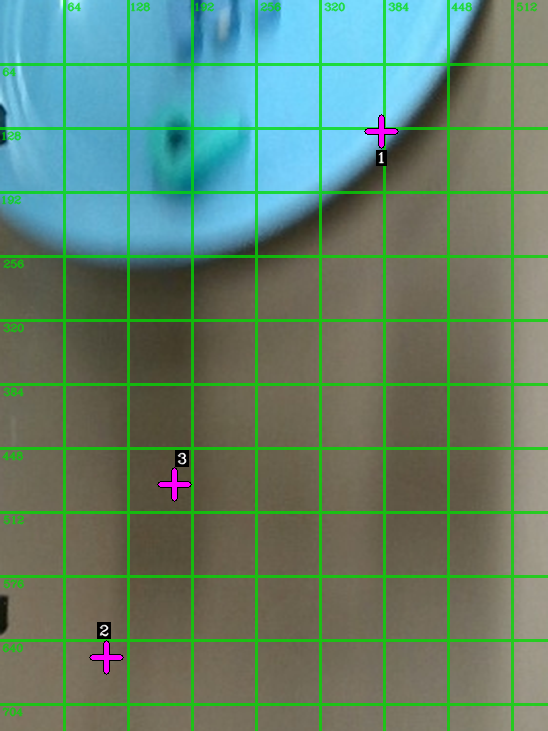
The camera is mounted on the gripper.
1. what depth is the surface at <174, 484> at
247 millimetres
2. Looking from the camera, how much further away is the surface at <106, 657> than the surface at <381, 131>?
35 millimetres
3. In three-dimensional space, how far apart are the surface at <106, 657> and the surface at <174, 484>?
64 millimetres
